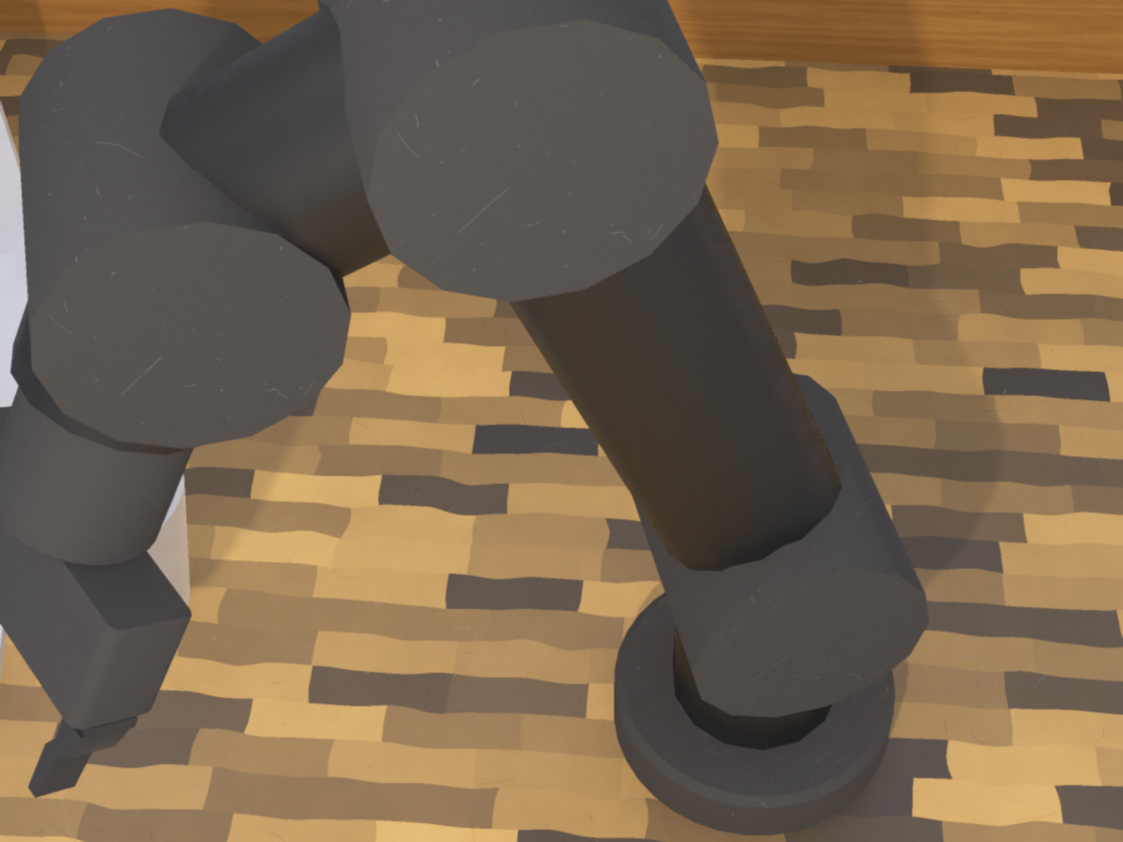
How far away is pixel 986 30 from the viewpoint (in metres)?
1.21

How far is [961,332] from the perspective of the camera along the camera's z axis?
1.07 m

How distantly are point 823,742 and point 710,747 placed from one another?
2.10 inches

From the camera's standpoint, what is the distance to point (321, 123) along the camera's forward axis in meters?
0.54

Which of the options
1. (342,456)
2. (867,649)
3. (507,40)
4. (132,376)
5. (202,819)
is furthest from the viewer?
(342,456)

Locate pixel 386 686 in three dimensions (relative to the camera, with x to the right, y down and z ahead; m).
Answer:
(-0.089, 0.136, 0.909)

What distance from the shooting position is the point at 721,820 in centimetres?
84.0

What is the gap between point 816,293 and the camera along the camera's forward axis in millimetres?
1089

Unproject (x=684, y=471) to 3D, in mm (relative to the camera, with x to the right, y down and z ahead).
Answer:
(46, 19, 669)

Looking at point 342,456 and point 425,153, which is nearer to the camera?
point 425,153

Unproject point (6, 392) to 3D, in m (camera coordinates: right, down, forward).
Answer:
(-0.324, -0.017, 1.037)

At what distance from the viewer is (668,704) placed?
85.8 cm

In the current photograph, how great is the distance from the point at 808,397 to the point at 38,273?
1.154ft

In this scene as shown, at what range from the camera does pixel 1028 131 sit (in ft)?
3.89

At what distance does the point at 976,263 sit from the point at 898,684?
1.044 ft

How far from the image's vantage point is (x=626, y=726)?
33.63 inches

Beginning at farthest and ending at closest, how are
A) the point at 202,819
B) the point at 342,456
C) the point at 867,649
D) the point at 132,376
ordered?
the point at 342,456 → the point at 202,819 → the point at 867,649 → the point at 132,376

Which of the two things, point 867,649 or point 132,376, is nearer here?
point 132,376

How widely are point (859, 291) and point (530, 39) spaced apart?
2.097 ft

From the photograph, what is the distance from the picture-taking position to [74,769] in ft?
2.34

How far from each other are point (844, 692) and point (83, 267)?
15.60 inches

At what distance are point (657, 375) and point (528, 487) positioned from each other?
379 millimetres
